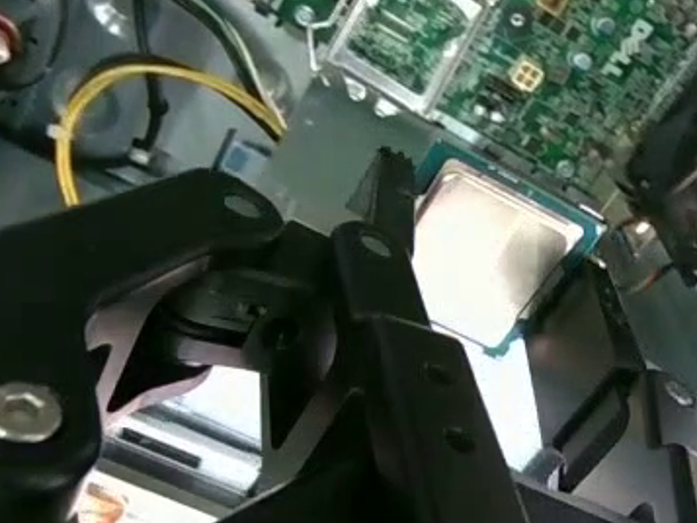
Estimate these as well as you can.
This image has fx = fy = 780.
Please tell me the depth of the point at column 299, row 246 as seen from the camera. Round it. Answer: 0.12 metres
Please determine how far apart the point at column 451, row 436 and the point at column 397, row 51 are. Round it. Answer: 0.27 metres
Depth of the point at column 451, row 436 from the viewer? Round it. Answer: 0.08 metres
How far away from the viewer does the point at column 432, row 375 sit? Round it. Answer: 0.09 metres
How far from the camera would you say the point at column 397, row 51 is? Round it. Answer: 0.33 metres
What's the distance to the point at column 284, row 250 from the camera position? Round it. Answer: 0.11 metres
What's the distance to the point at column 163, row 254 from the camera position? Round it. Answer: 0.10 metres
